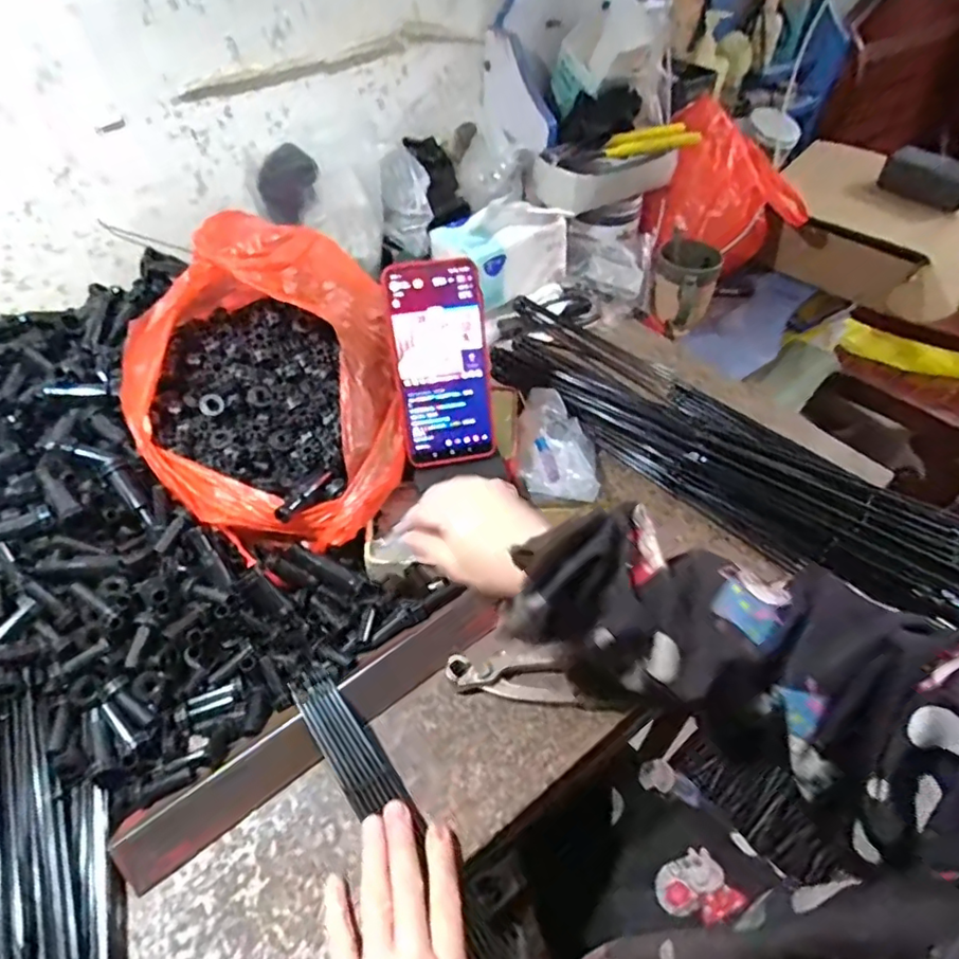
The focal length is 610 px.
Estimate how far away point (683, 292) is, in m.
0.79
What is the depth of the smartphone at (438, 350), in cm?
50.6
